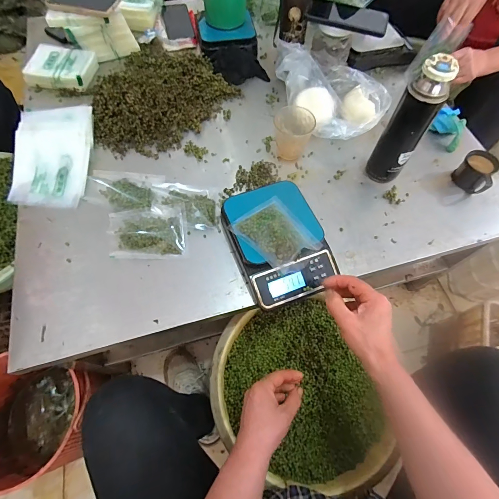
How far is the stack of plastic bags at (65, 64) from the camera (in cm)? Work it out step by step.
Opposite edges: (26, 63), (96, 73)
Real size ≈ 17.5 cm
Size in the image = √((96 - 26)² + (73 - 63)²) = 71 px
Focal length ≈ 300 px
Depth = focal length · real size / size in the image = 300 · 17.5 / 71 = 73.9 cm
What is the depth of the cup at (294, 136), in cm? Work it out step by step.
Opposite edges: (293, 105), (293, 161)
Real size ≈ 12.0 cm
Size in the image = 161 - 105 = 56 px
Depth = focal length · real size / size in the image = 300 · 12.0 / 56 = 64.3 cm
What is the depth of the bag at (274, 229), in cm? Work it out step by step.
Opposite edges: (227, 226), (321, 246)
Real size ≈ 15.9 cm
Size in the image = √((321 - 227)² + (246 - 226)²) = 96 px
Depth = focal length · real size / size in the image = 300 · 15.9 / 96 = 49.7 cm
